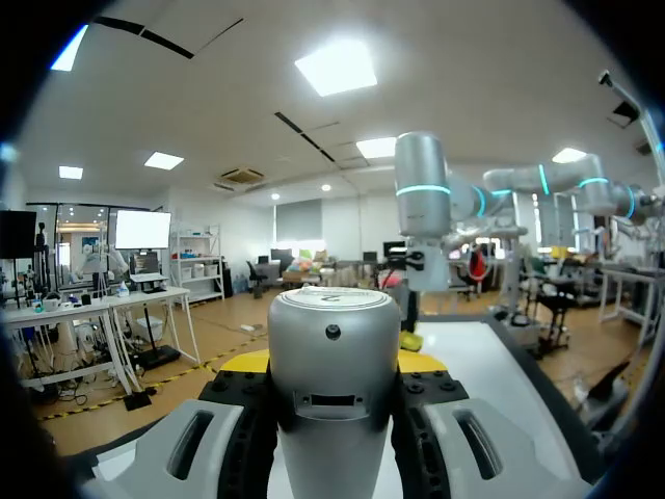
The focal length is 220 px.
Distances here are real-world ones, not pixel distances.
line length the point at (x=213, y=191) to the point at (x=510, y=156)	6.42 meters
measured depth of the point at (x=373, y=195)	5.19 meters
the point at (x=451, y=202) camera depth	0.39 meters
